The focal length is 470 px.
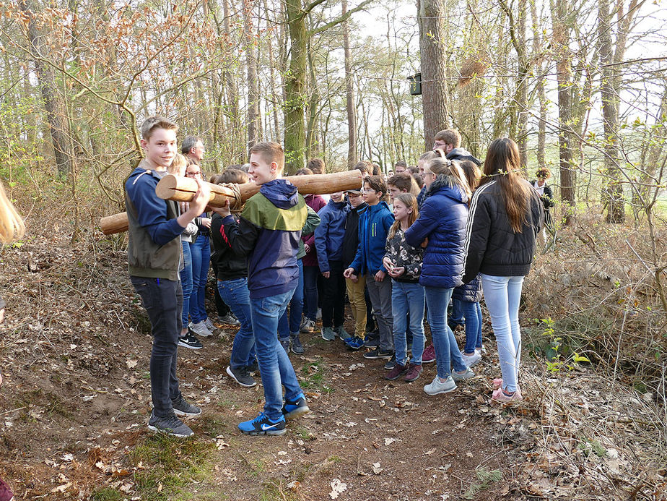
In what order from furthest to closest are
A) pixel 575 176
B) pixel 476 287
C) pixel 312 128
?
pixel 312 128 → pixel 575 176 → pixel 476 287

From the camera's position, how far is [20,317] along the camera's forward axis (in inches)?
207

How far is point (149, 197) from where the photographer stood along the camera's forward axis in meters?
3.42

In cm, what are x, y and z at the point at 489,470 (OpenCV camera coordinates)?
(115, 163, 348)

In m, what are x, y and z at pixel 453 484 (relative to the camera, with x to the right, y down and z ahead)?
(0.89, 1.72, 3.47)

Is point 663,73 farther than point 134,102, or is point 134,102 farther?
point 134,102

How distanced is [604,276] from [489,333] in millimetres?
1592

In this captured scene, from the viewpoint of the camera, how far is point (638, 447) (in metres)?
3.43

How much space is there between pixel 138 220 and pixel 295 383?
6.37 ft

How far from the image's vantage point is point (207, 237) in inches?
253

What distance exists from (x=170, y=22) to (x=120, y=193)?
2.76 m

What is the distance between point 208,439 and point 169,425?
34 centimetres

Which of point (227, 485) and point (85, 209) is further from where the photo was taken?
point (85, 209)

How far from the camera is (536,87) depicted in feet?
17.0

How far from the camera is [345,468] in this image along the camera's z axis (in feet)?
12.1

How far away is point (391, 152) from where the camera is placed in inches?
1053

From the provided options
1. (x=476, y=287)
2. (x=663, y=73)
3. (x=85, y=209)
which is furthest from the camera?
(x=85, y=209)

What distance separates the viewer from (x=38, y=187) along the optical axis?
8.12 metres

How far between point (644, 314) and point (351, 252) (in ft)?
11.0

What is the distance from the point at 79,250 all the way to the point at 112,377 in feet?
9.00

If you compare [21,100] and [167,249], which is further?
[21,100]

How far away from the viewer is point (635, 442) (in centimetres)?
356

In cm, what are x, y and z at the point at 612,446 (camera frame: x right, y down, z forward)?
(197, 138, 332)
